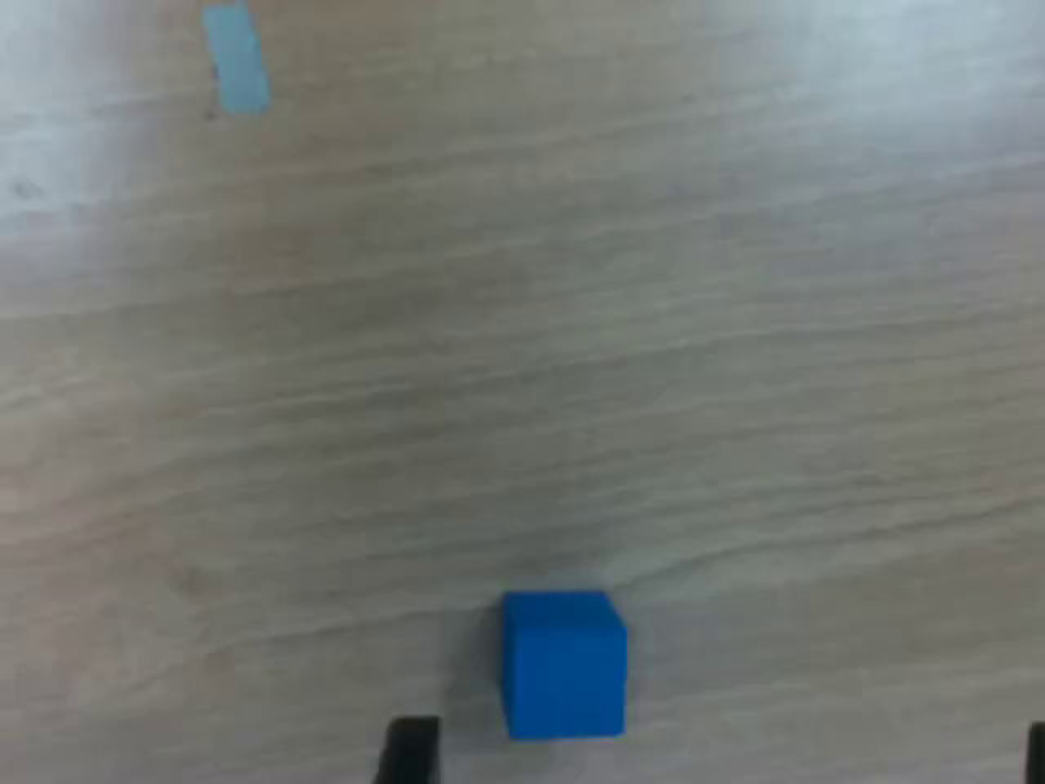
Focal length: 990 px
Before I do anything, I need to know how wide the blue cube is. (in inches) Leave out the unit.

1.1

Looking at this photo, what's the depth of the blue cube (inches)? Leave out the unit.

8.7

